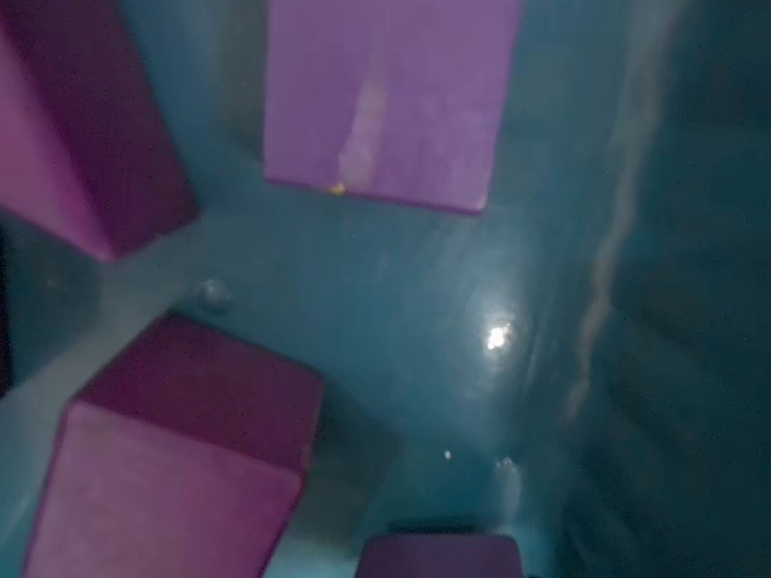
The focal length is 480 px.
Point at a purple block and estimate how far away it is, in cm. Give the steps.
Location: (394, 13)
Endpoints: (268, 39), (507, 82)
Size in pixels = sqrt((507 - 268)^2 + (82 - 39)^2) = 243 px
True size ≈ 2.9 cm
Distance = focal length * true size / size in pixels = 480 * 2.9 / 243 = 5.7 cm
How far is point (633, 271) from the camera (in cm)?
8.3
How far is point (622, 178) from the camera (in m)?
0.080
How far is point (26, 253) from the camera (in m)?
0.074
